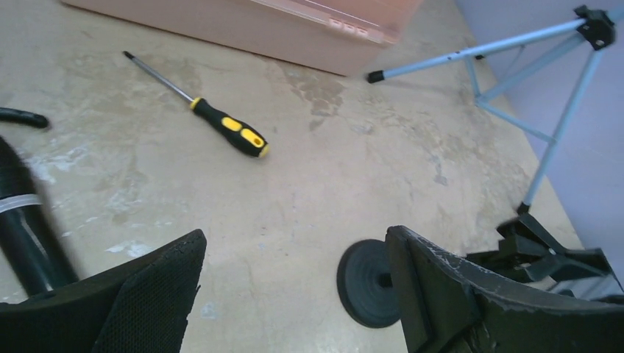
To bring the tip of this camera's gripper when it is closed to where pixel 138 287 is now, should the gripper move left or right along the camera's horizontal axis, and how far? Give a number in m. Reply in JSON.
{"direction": "left", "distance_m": 0.042}

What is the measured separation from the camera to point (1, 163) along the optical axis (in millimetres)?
252

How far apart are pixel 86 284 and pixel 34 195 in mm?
251

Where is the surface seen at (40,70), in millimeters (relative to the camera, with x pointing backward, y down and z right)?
(-320, -112, -282)

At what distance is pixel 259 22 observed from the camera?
0.386 metres

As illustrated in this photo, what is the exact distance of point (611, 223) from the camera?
25.86 inches

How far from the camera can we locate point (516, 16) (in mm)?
730

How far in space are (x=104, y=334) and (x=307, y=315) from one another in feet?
1.017

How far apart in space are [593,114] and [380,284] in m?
0.615

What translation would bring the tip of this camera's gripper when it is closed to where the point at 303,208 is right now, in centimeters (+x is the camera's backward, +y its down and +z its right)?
(-25.5, 1.2, -0.9)

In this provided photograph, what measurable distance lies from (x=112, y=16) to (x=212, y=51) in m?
0.118

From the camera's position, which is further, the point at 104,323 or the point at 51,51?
the point at 51,51

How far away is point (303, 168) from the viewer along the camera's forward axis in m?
0.424

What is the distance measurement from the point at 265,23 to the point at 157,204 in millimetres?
250

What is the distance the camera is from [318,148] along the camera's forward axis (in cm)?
44.8

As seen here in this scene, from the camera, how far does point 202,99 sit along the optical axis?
371 millimetres

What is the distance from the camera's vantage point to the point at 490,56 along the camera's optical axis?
2.584 ft

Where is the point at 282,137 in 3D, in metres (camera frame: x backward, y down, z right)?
(-0.427, -0.057, -0.046)

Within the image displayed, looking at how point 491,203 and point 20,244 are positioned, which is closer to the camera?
point 20,244

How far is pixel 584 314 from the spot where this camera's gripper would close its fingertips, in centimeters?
11.4

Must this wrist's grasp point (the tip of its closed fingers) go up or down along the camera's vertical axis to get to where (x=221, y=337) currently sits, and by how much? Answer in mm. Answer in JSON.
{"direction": "down", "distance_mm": 131}

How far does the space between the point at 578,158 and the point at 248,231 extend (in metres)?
0.731

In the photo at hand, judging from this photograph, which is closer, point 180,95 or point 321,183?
point 180,95

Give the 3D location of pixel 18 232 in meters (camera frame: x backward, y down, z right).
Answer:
(-0.244, 0.041, -0.233)

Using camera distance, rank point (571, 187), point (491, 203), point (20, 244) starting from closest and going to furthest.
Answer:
point (20, 244) < point (491, 203) < point (571, 187)

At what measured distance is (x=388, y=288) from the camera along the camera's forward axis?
15.55 inches

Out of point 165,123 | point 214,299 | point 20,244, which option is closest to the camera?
point 20,244
